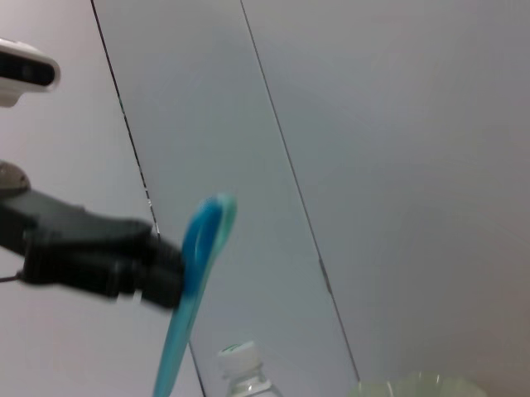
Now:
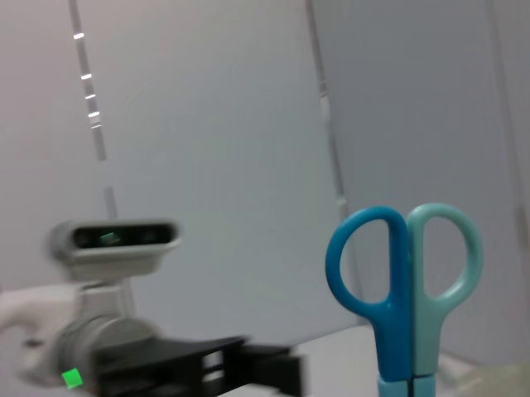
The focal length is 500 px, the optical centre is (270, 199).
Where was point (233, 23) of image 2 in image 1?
[70, 111]
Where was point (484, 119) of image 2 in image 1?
[301, 180]
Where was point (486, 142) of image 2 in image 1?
[306, 199]
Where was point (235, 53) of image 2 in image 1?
[74, 138]
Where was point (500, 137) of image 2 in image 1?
[316, 194]
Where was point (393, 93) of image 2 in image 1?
[228, 166]
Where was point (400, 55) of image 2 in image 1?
[230, 133]
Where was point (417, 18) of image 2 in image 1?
[241, 103]
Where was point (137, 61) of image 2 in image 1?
out of view
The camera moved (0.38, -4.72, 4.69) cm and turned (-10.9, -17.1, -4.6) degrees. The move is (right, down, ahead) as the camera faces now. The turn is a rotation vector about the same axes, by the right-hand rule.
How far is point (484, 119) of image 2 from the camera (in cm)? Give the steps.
Match in image 1: (301, 180)
Lens distortion: small
With the camera's turn undone = (301, 180) rotated by (10.9, 17.1, 4.6) degrees = (467, 87)
Disparity in y = 87 - 119 = -32 px
Pixels from centre = 87 - 199 = -112 px
Depth = (focal length * move down - pixels from centre * move ahead) / disparity = (500 * (-4.72) - (-112) * 4.69) / (-32) = (-2360 - (-525.28)) / (-32) = -1834.72 / (-32) = 57.3 cm
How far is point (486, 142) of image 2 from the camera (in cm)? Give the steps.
Match in image 1: (306, 199)
Lens distortion: small
With the camera's turn undone = (306, 199) rotated by (10.9, 17.1, 4.6) degrees = (471, 108)
Disparity in y = 108 - 142 = -34 px
Pixels from centre = 108 - 199 = -91 px
Depth = (focal length * move down - pixels from centre * move ahead) / disparity = (500 * (-4.72) - (-91) * 4.69) / (-34) = (-2360 - (-426.79)) / (-34) = -1933.21 / (-34) = 56.9 cm
